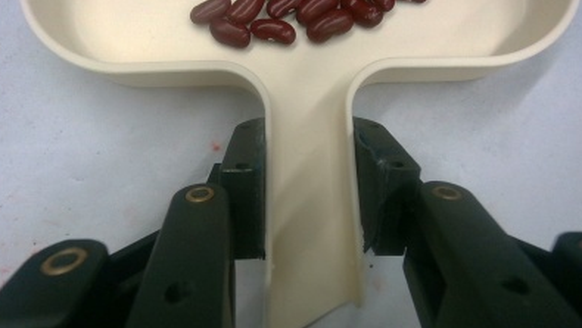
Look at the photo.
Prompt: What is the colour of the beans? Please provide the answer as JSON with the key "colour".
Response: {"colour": "dark red"}

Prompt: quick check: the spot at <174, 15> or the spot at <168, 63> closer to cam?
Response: The spot at <168, 63>.

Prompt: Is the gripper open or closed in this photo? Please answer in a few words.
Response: Closed on a handle

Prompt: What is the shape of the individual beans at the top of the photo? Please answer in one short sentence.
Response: The beans are rounded, elongated ovals.

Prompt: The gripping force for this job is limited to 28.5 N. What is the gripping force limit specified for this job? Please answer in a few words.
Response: 28.5 N

